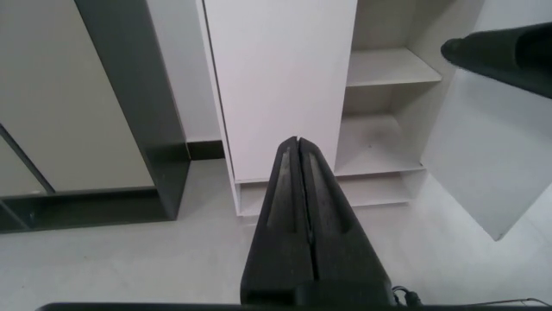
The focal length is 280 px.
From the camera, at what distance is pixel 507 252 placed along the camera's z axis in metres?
0.61

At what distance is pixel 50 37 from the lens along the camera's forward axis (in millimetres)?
402

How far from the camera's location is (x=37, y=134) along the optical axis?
0.50m

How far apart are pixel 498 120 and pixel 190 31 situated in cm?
62.5

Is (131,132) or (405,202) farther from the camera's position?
(405,202)

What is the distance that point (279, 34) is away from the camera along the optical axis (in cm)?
42.2

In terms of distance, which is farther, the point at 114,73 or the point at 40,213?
the point at 40,213

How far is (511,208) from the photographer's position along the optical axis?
0.45 meters

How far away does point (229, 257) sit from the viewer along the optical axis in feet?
2.03

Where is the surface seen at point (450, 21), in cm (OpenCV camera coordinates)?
(32.7, -25.8, 52.1)

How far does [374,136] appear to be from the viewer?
70.8 cm

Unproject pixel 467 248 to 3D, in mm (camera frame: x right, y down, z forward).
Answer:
(426, 196, 618)

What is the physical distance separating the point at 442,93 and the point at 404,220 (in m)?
0.30

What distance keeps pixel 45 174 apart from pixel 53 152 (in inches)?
2.67

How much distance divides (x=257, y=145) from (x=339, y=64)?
21.2cm

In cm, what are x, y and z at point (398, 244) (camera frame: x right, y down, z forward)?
(27.6, 19.0, 63.2)

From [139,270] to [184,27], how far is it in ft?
1.78

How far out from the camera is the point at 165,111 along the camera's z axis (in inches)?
26.77

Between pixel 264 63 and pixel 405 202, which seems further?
pixel 405 202

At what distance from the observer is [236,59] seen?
1.454ft

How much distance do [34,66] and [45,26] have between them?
0.07 m
